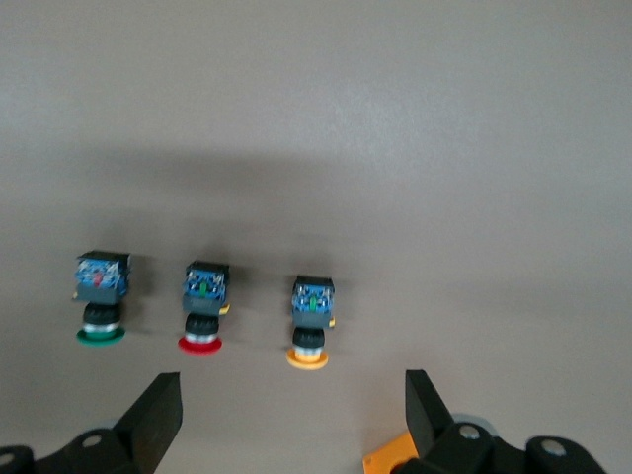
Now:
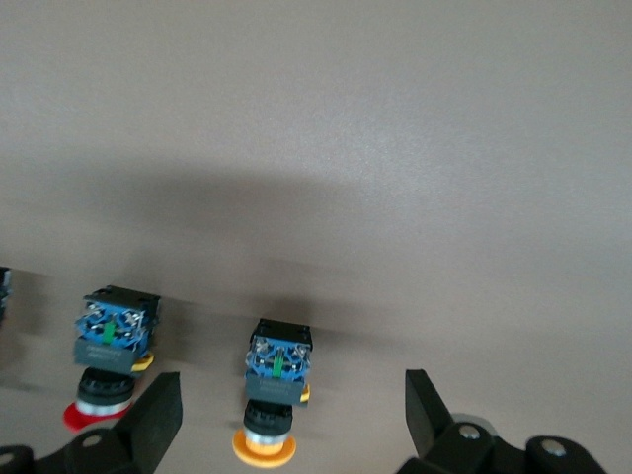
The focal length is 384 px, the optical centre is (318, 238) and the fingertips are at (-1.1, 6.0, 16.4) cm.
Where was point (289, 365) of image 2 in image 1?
[320, 303]
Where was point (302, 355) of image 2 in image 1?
[328, 296]
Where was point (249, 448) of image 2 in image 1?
[297, 357]
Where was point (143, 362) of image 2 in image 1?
[224, 309]
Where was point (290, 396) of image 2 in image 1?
[322, 323]
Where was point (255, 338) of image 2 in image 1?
[296, 286]
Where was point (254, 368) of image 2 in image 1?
[297, 306]
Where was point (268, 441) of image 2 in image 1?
[310, 352]
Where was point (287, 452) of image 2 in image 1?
[323, 359]
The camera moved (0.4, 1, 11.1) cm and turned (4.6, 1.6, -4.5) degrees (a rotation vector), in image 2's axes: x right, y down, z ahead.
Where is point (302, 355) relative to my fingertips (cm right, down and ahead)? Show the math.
In image 1: (328, 296)
Lens distortion: small
Corrected for the turn = (328, 296) rotated by (-4.6, -1.6, 4.5) degrees = (311, 328)
Shift in y = 328 − 355 = -27 px
Pixels from centre = 328 − 238 = 90 px
Depth = (focal length × move down − pixels from centre × move ahead) ÷ shift = (384 × 1 − 90 × 11.1) ÷ (-27) = (384 − 999) ÷ (-27) = -615 ÷ (-27) = 22.8 cm
Right of the camera = (x − centre x) × depth ÷ focal length = (302 − 318) × 22.8 ÷ 384 = -1.0 cm
Down from the camera = (y − centre y) × depth ÷ focal length = (355 − 238) × 22.8 ÷ 384 = 6.9 cm
Offset = (right, down, depth) − fingertips = (-1.0, 6.9, 22.8) − (-1.1, 6.0, 16.4) = (0.1, 0.9, 6.4) cm
Between the fingers? no
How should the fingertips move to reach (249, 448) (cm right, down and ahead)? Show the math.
In image 1: (297, 357)
Lens distortion: small
Corrected for the turn = (297, 357) rotated by (-4.6, -1.6, 4.5) degrees = (275, 389)
Shift in y = 389 − 448 = -59 px
Pixels from centre = 389 − 238 = 151 px
Depth = (focal length × move down − pixels from centre × move ahead) ÷ shift = (384 × 1 − 151 × 11.1) ÷ (-59) = (384 − 1676.1) ÷ (-59) = -1292.1 ÷ (-59) = 21.9 cm
Right of the camera ≈ -4.0 cm
Down from the camera ≈ 12.1 cm
Offset = (right, down, depth) − fingertips = (-4.0, 12.1, 21.9) − (-1.1, 6.0, 16.4) = (-2.9, 6.1, 5.5) cm
Between the fingers? no
